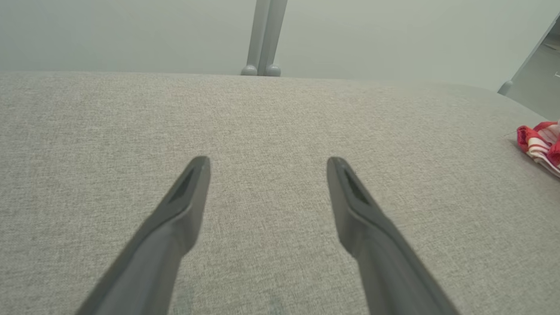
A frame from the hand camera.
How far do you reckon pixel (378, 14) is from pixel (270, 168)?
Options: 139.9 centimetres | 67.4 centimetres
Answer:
67.4 centimetres
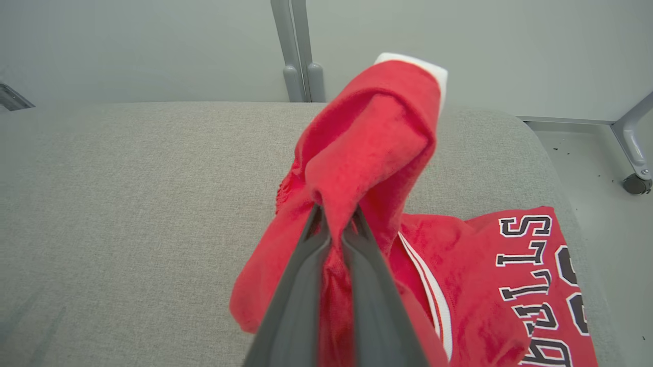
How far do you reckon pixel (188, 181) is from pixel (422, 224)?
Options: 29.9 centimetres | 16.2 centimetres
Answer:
29.9 centimetres
